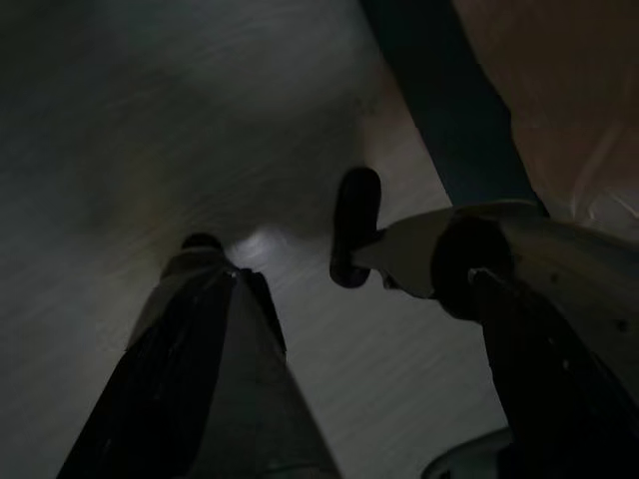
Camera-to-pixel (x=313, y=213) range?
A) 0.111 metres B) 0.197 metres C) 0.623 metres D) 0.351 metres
C
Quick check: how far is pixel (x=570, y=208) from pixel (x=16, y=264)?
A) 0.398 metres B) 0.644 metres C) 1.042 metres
B
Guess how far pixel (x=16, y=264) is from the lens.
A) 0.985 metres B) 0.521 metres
B
